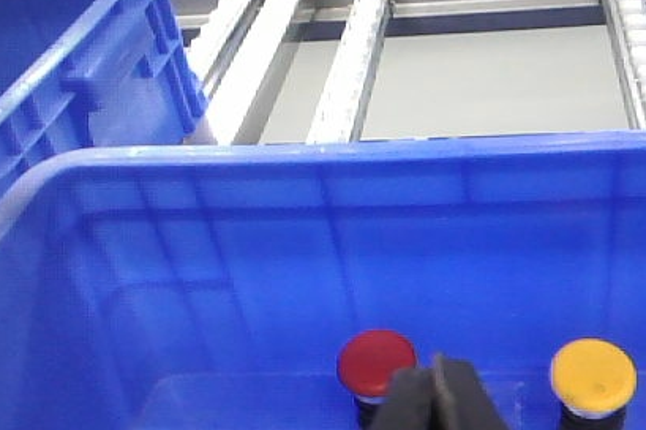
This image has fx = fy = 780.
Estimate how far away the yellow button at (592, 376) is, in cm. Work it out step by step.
Actual size ≈ 3.8 cm
Endpoints: (552, 376), (635, 376)
Size in pixels = 635 - 552 = 83 px
Distance from the camera = focal length * actual size / size in pixels = 780 * 3.8 / 83 = 35.7 cm
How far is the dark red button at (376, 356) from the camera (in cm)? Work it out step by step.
Actual size ≈ 3.7 cm
Endpoints: (346, 386), (400, 335)
Size in pixels = sqrt((400 - 346)^2 + (386 - 335)^2) = 74 px
Distance from the camera = focal length * actual size / size in pixels = 780 * 3.7 / 74 = 39.0 cm
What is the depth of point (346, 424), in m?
0.446
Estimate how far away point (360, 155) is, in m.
0.369
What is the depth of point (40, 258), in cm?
37.3
